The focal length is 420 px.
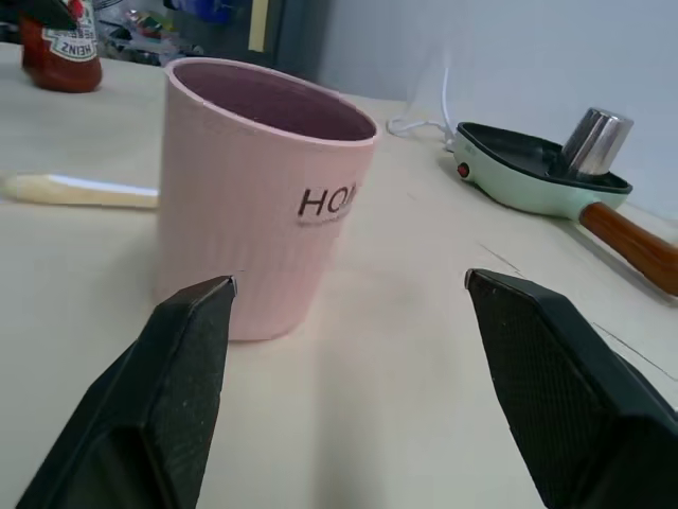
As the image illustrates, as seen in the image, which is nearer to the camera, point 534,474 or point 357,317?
point 534,474

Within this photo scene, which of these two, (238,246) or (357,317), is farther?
(357,317)

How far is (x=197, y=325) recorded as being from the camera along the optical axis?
0.073 m

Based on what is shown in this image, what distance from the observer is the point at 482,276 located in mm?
98

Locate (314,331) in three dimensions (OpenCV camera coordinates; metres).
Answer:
(-0.010, 0.039, 0.206)

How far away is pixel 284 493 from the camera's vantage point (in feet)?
0.443

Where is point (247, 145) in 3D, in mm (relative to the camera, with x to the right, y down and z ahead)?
(-28, -34, 134)

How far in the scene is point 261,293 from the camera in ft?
0.562

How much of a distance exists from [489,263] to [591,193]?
20.3 cm

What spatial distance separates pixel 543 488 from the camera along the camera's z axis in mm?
69

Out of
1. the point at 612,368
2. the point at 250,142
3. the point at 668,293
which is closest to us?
the point at 612,368

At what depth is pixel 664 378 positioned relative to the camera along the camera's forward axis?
243 mm

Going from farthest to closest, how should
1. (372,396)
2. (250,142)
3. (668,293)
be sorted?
(668,293)
(372,396)
(250,142)

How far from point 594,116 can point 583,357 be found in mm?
507

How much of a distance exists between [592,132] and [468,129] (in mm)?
142

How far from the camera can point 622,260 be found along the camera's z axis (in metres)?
0.397

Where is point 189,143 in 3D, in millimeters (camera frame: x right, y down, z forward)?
(-48, -37, 140)

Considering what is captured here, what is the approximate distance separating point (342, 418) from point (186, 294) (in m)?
0.107

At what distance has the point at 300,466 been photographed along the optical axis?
145 millimetres

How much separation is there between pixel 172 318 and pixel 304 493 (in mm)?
97

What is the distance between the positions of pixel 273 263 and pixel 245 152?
47mm

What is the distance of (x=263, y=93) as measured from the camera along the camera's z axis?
0.629 ft
